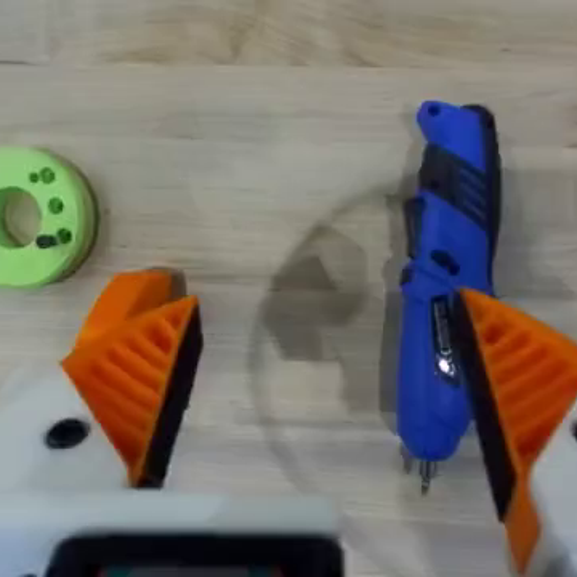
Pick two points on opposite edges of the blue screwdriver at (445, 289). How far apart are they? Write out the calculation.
Real span ≈ 22.3 cm
Edge pixels: (429, 488), (460, 108)
Span in pixels = √((460 − 429)² + (488 − 108)²) = 381 px
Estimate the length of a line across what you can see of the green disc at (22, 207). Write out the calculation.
Real span ≈ 8.5 cm
Edge pixels: (22, 148), (22, 286)
Span in pixels = 286 − 148 = 138 px
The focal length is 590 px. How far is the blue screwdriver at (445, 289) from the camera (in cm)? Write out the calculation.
Depth = focal length × real span / span in pixels = 590 × 22.3 / 381 = 34.5 cm
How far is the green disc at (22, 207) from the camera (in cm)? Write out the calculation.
Depth = focal length × real span / span in pixels = 590 × 8.5 / 138 = 36.3 cm
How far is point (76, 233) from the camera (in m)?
0.36
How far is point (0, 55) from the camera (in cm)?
37.8
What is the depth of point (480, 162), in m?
0.33
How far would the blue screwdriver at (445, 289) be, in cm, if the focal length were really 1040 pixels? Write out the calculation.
Depth = focal length × real span / span in pixels = 1040 × 22.3 / 381 = 60.9 cm
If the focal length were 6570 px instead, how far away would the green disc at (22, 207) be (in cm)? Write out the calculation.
Depth = focal length × real span / span in pixels = 6570 × 8.5 / 138 = 404.7 cm
